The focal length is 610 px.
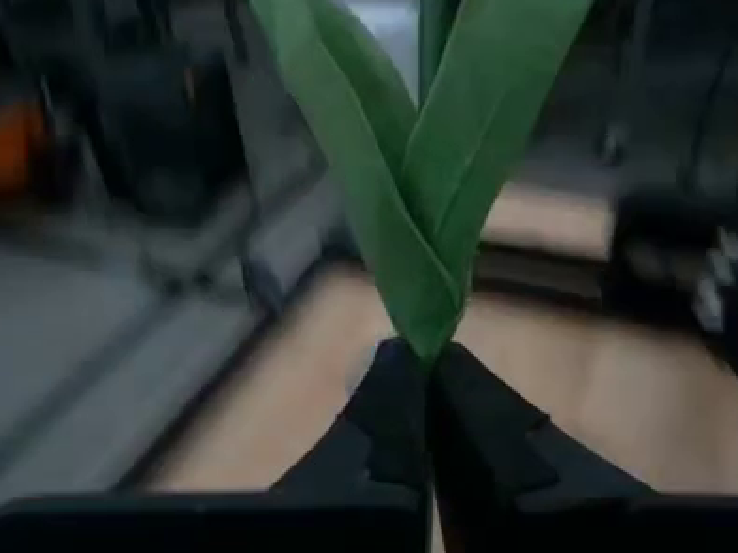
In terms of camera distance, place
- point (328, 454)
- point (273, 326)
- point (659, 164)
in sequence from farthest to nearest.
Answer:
point (659, 164), point (273, 326), point (328, 454)

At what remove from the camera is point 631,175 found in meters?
2.240

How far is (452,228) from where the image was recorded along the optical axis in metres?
0.095

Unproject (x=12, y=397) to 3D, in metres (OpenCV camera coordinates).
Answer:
(-0.970, 0.330, 1.665)

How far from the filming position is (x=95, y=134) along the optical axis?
2222 mm

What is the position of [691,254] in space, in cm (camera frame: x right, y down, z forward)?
(12.9, -0.9, 24.0)

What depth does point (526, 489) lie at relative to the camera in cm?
5.9

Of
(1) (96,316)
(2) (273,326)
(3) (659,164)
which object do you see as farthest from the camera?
(3) (659,164)

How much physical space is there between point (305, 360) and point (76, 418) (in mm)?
1344

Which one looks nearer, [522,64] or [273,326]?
[522,64]

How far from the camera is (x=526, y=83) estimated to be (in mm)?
89

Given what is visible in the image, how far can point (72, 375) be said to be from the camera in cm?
170.4

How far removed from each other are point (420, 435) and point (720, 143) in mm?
2701

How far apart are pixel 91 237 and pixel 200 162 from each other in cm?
50.8

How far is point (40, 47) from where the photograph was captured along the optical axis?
3194 millimetres

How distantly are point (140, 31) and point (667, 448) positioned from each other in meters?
3.474

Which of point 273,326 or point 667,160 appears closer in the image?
point 273,326

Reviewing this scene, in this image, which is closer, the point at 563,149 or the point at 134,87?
the point at 134,87

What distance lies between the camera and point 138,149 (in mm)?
2137

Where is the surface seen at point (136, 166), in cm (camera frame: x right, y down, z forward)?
(-83.3, -39.5, 218.6)

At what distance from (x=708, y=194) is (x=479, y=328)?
26.2cm

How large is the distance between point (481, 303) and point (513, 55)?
0.431 metres

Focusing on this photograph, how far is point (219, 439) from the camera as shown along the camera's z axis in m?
0.423
